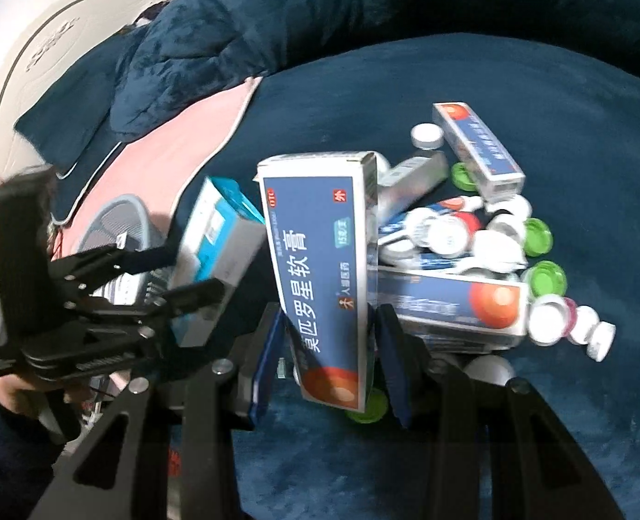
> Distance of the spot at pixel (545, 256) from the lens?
18.4cm.
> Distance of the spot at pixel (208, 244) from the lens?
19.6cm.
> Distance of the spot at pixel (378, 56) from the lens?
35.9cm.
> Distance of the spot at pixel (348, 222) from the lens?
9.0cm.
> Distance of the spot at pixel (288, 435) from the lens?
21.6cm.
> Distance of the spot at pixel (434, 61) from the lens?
31.1cm.
